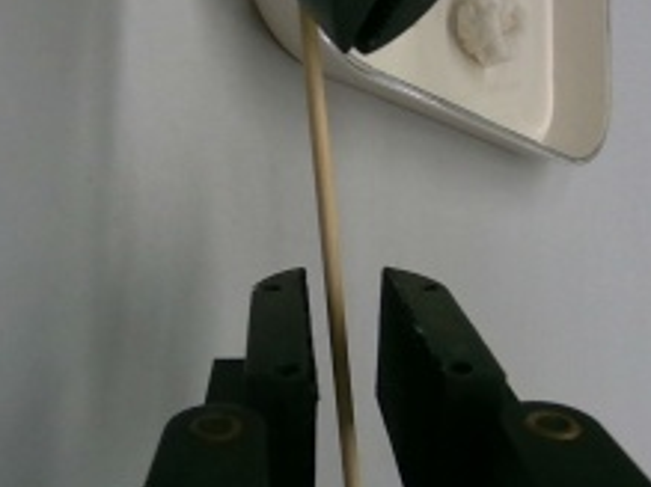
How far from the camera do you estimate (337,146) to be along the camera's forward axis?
0.16 meters

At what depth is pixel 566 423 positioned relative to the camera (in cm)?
6.5

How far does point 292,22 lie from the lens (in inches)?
5.42

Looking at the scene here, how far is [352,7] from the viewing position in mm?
79

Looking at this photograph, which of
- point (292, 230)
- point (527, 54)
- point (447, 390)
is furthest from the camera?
point (527, 54)

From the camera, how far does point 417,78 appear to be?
0.18 m

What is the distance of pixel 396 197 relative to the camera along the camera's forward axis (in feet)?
0.58

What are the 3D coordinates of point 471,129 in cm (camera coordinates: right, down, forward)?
(4.0, -3.1, 18.2)

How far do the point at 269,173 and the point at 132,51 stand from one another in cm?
3.8

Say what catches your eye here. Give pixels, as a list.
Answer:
- skewer (331,194)

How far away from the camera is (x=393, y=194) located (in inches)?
6.87

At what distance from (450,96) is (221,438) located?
14.9 cm

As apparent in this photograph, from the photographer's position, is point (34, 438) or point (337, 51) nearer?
point (34, 438)

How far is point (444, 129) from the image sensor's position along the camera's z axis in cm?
19.4

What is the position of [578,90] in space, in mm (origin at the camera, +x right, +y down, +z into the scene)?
(87, -53, 231)

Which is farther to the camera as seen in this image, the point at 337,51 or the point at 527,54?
the point at 527,54

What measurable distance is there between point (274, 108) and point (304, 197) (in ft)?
0.07

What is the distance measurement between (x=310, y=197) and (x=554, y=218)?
0.387ft
